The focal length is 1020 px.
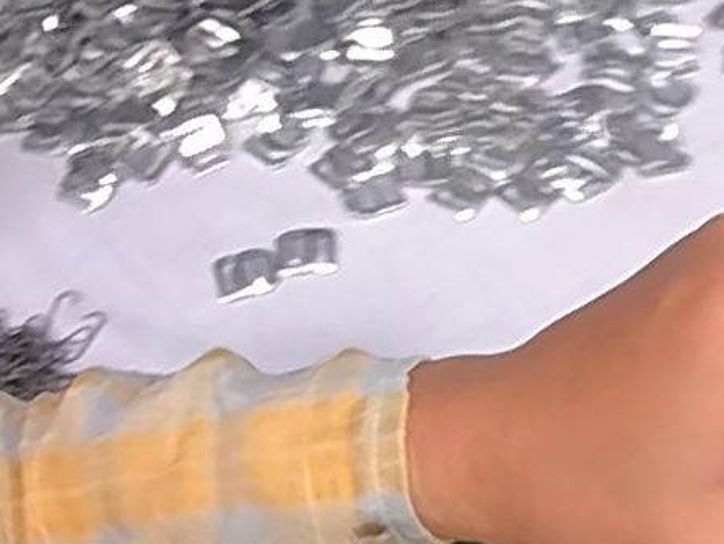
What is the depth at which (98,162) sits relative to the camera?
637 millimetres

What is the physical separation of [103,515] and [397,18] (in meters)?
0.47

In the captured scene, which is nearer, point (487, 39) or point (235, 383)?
point (235, 383)

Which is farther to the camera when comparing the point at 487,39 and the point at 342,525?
the point at 487,39

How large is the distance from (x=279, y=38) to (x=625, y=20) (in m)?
0.23

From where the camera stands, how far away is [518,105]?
0.65 m

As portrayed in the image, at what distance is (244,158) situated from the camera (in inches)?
25.23

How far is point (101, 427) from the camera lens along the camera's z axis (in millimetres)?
284

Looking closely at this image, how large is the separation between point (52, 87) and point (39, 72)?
0.01 m

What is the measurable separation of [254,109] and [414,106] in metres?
0.10

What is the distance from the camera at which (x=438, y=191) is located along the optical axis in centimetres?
62.1

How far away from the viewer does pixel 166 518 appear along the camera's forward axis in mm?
262

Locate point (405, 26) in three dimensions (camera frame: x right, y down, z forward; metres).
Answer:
(0.029, -0.160, 0.676)

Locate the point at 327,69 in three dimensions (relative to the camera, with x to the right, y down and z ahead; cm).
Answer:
(-2.2, -13.3, 67.6)

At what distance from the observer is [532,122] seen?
64.2 centimetres

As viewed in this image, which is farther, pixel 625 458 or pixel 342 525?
pixel 342 525

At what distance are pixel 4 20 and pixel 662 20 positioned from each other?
43.7cm

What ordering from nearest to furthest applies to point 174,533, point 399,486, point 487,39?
1. point 399,486
2. point 174,533
3. point 487,39

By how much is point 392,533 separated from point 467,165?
1.374 ft

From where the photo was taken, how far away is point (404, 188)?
621mm

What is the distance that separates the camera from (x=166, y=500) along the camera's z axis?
0.27m

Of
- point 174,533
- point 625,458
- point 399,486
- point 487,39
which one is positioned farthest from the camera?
point 487,39

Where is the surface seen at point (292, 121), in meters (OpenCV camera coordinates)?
(-0.044, -0.095, 0.650)
